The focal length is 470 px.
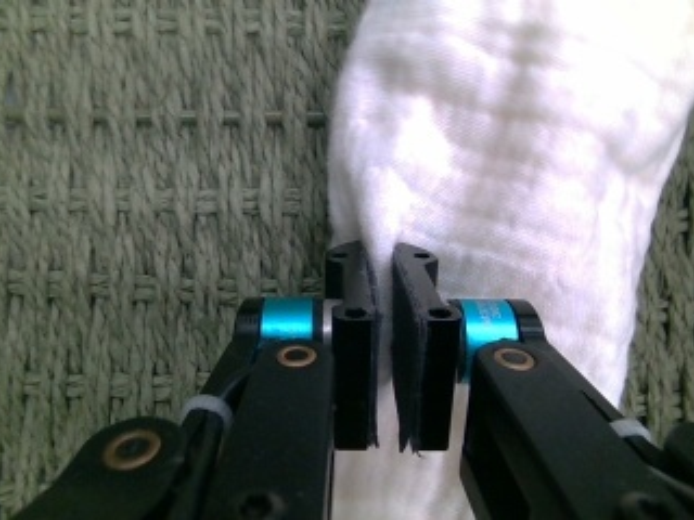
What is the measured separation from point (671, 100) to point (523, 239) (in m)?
0.065

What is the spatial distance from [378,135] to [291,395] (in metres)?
0.059

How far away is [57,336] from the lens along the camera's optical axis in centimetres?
11.5

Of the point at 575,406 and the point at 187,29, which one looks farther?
the point at 187,29

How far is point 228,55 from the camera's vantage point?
0.118 m

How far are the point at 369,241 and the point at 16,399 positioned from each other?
0.097 meters

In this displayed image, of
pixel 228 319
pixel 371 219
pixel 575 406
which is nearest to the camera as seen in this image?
pixel 575 406

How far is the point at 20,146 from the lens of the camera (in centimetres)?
11.3

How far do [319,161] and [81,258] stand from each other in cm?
6.4

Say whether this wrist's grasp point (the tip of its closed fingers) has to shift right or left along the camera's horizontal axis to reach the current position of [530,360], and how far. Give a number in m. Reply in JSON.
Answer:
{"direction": "right", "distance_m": 0.022}

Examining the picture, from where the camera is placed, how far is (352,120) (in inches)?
4.01

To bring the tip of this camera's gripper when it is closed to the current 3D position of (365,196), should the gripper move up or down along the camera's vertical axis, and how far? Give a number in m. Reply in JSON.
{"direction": "up", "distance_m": 0.021}

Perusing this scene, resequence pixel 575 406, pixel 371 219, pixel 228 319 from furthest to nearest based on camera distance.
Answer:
1. pixel 228 319
2. pixel 371 219
3. pixel 575 406

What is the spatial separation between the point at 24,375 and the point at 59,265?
0.029 m

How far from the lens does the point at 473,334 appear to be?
8.0 cm

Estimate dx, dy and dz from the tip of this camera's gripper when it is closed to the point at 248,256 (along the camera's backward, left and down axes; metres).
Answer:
(-0.005, 0.031, -0.008)

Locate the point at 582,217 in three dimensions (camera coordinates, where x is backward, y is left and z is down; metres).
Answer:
(-0.121, -0.060, -0.011)

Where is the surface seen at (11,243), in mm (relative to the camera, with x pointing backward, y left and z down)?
(-114, 83, -4)

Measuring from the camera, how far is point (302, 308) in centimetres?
8.3

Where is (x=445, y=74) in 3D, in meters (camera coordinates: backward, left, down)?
(-0.109, -0.023, -0.043)

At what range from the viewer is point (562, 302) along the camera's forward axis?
10.3 centimetres

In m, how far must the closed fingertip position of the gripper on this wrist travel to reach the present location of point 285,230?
0.028

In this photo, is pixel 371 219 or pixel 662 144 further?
pixel 662 144

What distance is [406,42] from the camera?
0.100 meters

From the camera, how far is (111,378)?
11.6 cm

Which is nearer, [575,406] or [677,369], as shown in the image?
[575,406]

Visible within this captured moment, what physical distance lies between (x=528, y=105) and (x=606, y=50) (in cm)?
4.1
